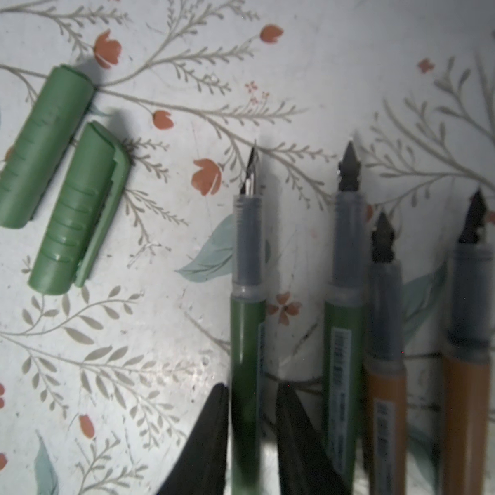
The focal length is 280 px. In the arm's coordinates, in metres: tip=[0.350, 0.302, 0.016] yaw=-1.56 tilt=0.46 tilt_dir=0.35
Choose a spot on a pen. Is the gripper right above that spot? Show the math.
Pen: pixel (248, 300)
Spot straight below the gripper: (257, 401)
Offset right in the picture ~ -0.003 m
Offset up in the picture ~ 0.034 m
Picture right, in the arm's axes = (cos(yaw), sin(yaw)) = (cos(-1.56), sin(-1.56)) = (0.011, -1.000)
Picture up, in the arm's axes = (-sin(yaw), cos(yaw)) = (1.000, 0.011)
Move = offset right * picture right + offset up * picture up = -0.003 * (0.011, -1.000) + 0.034 * (1.000, 0.011) = (0.034, 0.003) m
New position = tip + move = (0.350, 0.302) + (0.034, 0.003) = (0.384, 0.305) m
Length of the move = sqrt(0.034**2 + 0.003**2) = 0.034 m
Lined up (within 0.02 m)? 0.034 >= 0.02, so no
